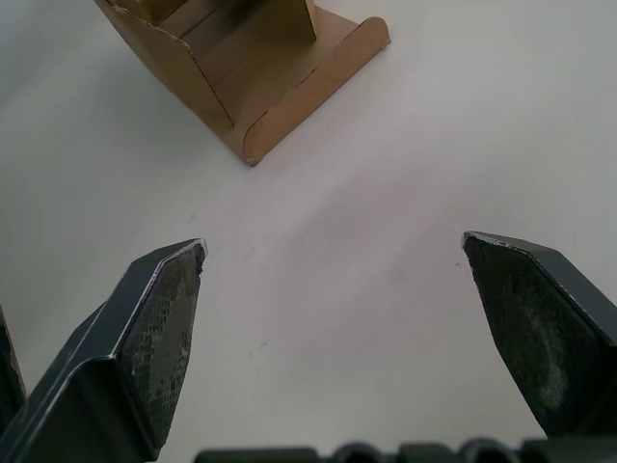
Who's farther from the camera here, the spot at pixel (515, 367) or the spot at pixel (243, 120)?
spot at pixel (243, 120)
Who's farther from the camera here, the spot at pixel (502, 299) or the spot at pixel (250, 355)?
spot at pixel (250, 355)
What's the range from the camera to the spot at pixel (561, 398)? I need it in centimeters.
6.6
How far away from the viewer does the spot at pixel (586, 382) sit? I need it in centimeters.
6.0
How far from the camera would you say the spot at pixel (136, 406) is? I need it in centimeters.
6.1
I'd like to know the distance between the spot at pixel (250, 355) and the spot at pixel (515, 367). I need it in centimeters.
10.0
